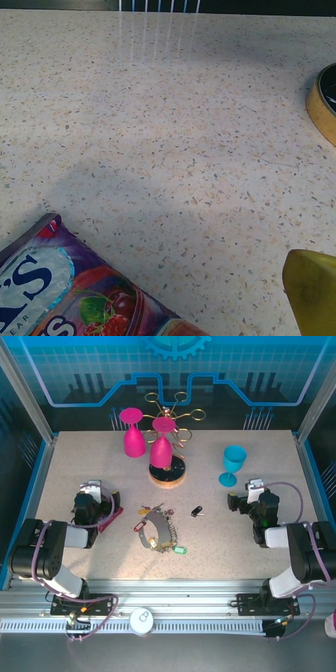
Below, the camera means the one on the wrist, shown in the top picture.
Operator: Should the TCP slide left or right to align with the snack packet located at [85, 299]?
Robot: Pretty sure it's left.
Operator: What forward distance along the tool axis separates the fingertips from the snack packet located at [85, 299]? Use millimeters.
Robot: 15 mm forward.
